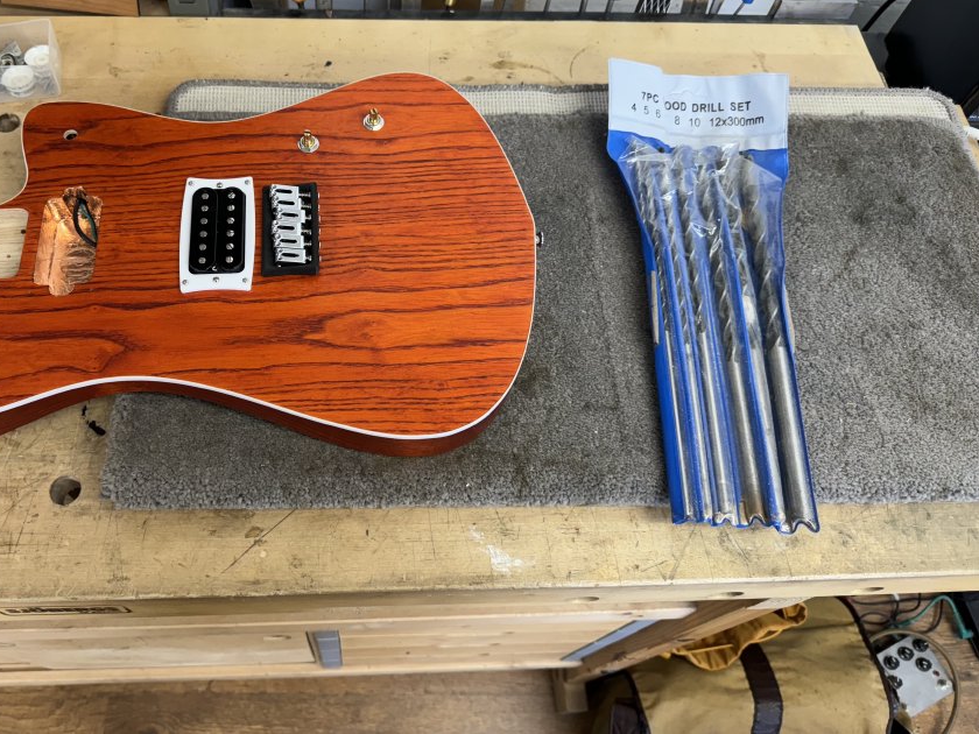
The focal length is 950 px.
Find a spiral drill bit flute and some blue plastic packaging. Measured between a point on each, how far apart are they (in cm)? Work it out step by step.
Spiral drill bit flute: pixel (777, 340), depth ≈ 69.7 cm
Blue plastic packaging: pixel (720, 304), depth ≈ 71.3 cm
Gap in the image plane ≈ 4.5 cm
Depth gap = 71.3 − 69.7 = 1.6 cm
Total distance = √(gap in the image plane² + depth gap²) = √(4.5² + 1.6²) = 4.8 cm
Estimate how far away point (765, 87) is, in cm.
79.3
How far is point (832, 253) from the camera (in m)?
0.76
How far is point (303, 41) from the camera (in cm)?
86.8
